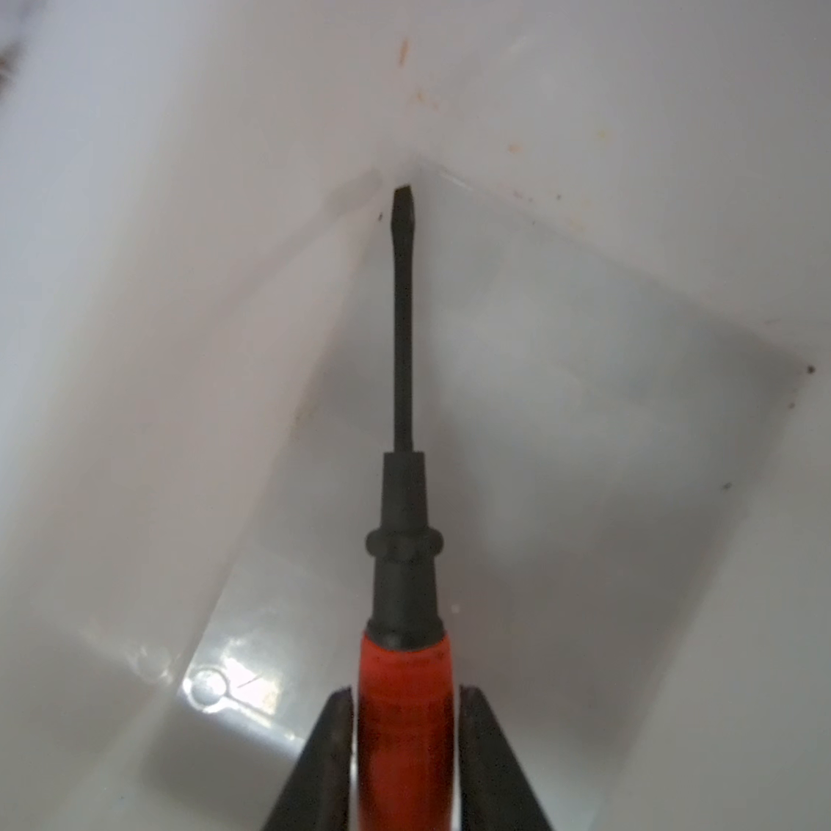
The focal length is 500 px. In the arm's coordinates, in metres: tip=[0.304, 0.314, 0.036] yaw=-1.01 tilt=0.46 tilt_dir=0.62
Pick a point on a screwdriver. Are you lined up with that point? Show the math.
Screwdriver: at (405, 650)
Where the gripper would land: (401, 718)
Error right in the picture ≈ 0.002 m
Error up in the picture ≈ 0.018 m
Picture right, in the arm's axes = (cos(yaw), sin(yaw)) = (cos(-1.01), sin(-1.01)) = (0.532, -0.847)
Picture up, in the arm's axes = (-sin(yaw), cos(yaw)) = (0.847, 0.532)
Move = error right × picture right + error up × picture up = 0.002 × (0.532, -0.847) + 0.018 × (0.847, 0.532) = (0.016, 0.008) m
Goal = tip + move = (0.304, 0.314) + (0.016, 0.008) = (0.320, 0.322) m
Distance to move = √(0.016² + 0.008²) = 0.018 m
Lined up (within 0.02 m)? 0.018 < 0.02, so yes
